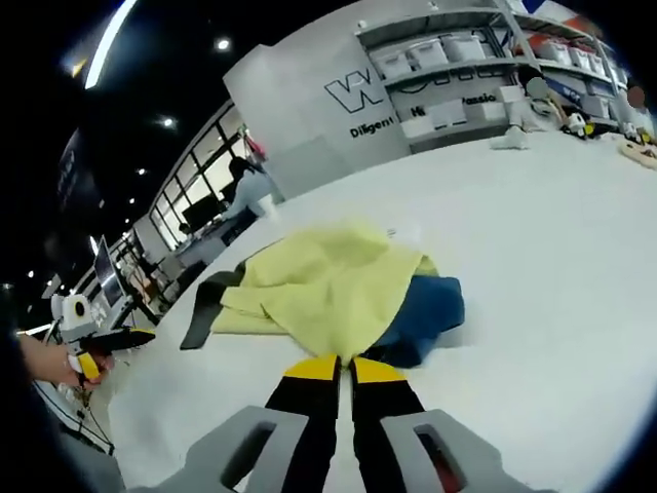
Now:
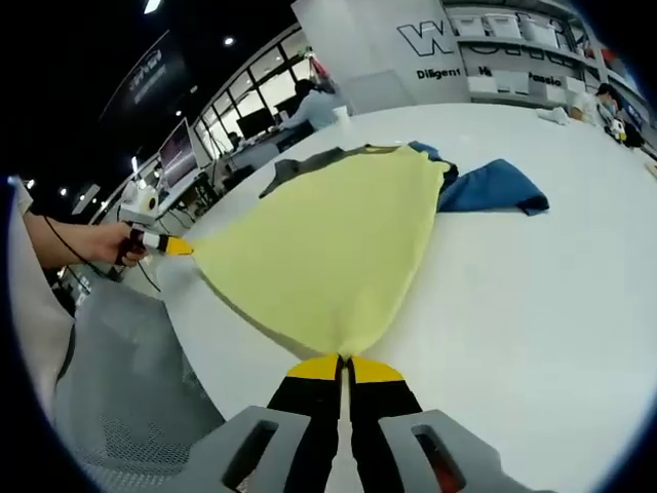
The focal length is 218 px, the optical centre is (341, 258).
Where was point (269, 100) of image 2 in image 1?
[215, 184]
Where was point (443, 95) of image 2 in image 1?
[380, 150]
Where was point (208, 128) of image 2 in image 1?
[163, 217]
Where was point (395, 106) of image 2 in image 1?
[329, 178]
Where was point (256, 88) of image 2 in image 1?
[201, 173]
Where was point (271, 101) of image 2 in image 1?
[216, 185]
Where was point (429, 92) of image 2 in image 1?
[364, 151]
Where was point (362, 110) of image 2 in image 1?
[293, 193]
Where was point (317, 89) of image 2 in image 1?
[252, 170]
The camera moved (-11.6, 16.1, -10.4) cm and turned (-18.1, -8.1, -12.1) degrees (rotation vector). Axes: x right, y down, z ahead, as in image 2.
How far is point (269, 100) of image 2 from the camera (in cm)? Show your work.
In image 1: (215, 184)
Lens distortion: too large to triangulate
Depth by eye: about 328.4 cm
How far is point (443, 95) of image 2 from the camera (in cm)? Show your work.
In image 1: (380, 150)
Lens distortion: too large to triangulate
Depth by eye: about 173.0 cm
